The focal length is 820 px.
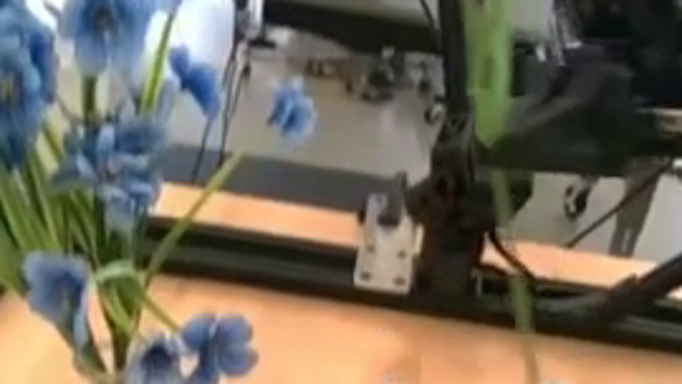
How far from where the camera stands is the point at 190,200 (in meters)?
0.882

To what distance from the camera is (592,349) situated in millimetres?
733

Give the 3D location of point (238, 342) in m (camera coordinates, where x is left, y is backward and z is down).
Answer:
(0.040, -0.321, 0.060)

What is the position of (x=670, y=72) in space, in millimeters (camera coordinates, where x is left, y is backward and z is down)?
(-160, -395, -58)

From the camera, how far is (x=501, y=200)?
2.220ft

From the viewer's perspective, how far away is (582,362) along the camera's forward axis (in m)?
0.713

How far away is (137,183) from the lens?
0.349 meters

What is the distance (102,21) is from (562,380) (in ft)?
1.704

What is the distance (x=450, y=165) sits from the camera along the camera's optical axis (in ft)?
2.235

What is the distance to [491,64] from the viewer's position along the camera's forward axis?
1.595ft

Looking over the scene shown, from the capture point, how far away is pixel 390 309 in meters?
0.760

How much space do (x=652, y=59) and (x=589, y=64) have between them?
0.099ft

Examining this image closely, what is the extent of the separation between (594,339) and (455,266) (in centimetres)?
15.3

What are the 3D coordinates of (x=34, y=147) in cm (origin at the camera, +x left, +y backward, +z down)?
(12.0, -33.5, -1.6)

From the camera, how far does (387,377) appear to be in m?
0.662

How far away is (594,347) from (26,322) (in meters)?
0.496
